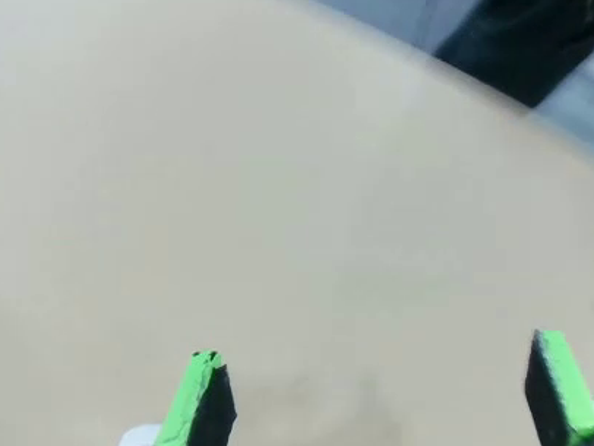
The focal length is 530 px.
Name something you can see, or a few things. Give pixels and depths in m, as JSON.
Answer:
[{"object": "bare table", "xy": [158, 165], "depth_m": 0.461}]

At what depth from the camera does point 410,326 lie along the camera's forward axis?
1.373 feet

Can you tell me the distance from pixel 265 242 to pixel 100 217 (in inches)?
5.71

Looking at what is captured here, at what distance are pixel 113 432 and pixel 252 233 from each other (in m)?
0.194

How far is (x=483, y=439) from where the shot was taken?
0.384m

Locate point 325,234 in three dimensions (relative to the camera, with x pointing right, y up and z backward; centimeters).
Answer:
(2.4, -1.0, -44.3)

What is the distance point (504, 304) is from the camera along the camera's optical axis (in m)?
0.432

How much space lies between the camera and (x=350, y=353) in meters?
0.405

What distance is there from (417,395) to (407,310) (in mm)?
70

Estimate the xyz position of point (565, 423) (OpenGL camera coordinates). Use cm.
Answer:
(5.2, -3.9, -9.0)

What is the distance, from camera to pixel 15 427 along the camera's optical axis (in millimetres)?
359

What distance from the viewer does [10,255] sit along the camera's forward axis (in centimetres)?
41.9

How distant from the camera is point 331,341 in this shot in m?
0.408

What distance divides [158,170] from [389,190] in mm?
205

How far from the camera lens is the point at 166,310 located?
0.408 m
